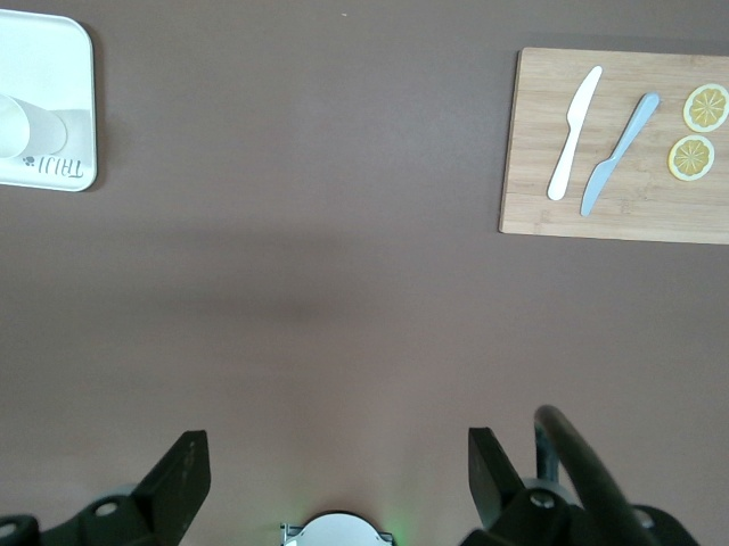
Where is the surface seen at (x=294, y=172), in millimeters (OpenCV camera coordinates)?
(-100, -141, 605)

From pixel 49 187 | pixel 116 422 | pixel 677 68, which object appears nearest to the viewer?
pixel 677 68

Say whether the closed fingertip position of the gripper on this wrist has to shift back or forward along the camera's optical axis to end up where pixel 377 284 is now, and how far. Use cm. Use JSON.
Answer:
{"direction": "forward", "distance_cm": 47.5}

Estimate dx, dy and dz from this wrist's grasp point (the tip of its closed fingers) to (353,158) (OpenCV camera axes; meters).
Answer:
(-0.008, -0.218, 0.437)

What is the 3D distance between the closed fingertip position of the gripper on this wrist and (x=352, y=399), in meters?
0.532

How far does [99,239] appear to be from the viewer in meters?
0.629

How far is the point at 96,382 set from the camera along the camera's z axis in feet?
2.225

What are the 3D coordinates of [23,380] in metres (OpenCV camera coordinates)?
(-0.535, 0.165, 0.679)

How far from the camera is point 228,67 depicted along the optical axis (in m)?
0.576

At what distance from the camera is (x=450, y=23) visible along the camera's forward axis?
0.562 metres

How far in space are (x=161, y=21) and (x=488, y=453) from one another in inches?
25.73

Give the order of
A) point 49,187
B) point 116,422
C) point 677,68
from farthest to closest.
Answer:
point 116,422 → point 49,187 → point 677,68

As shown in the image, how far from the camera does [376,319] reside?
650 mm

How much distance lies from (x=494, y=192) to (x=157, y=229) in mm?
477

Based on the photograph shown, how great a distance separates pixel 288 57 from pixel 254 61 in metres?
0.045

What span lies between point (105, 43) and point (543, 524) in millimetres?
708

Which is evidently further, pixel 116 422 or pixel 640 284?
pixel 116 422

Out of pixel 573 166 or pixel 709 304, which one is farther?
pixel 709 304

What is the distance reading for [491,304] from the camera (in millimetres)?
643

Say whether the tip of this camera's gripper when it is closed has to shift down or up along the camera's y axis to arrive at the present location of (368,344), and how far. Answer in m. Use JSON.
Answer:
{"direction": "down", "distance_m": 0.044}

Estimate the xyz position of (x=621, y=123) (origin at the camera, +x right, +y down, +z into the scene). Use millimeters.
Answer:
(335, -200, 576)

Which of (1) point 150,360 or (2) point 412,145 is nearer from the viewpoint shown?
(2) point 412,145

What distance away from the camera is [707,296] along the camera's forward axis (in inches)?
25.01

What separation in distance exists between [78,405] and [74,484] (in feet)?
0.478

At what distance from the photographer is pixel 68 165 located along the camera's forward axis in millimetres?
602

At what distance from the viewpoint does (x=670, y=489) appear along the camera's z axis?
70.8 centimetres

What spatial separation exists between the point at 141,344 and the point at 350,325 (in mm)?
317
